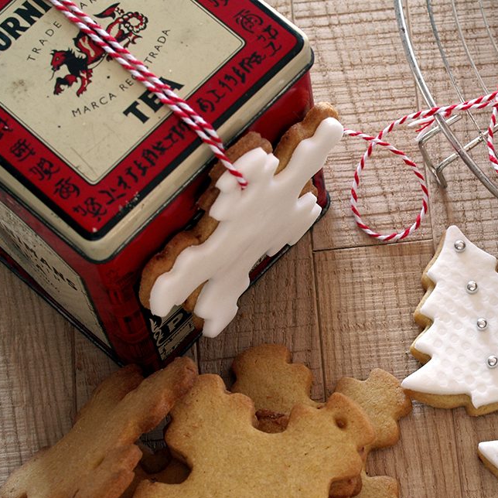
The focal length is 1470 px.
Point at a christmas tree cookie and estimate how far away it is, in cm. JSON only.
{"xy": [478, 335], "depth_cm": 54.7}
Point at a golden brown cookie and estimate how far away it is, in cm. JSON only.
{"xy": [213, 192], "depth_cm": 47.2}
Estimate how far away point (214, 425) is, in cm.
50.8
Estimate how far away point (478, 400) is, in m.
0.540
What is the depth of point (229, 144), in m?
0.472
